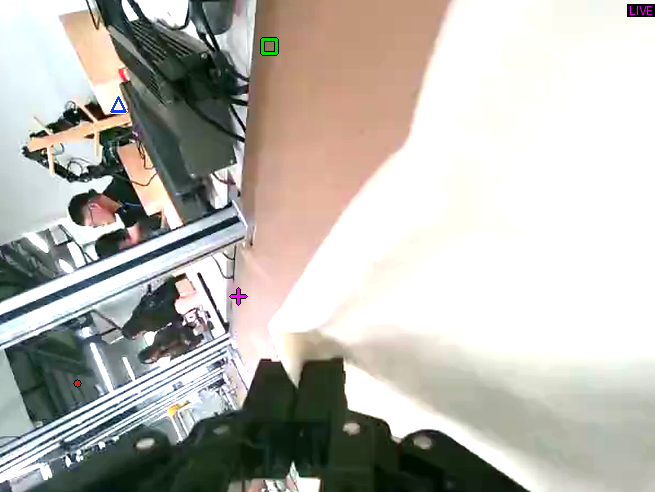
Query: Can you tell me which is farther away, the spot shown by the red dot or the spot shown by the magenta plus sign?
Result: the spot shown by the red dot
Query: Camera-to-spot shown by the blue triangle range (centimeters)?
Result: about 102.0 cm
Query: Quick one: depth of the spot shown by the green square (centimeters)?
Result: about 27.8 cm
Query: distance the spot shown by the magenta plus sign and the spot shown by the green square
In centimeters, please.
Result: about 72.4 cm
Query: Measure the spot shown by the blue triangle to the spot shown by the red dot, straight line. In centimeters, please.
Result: about 627.0 cm
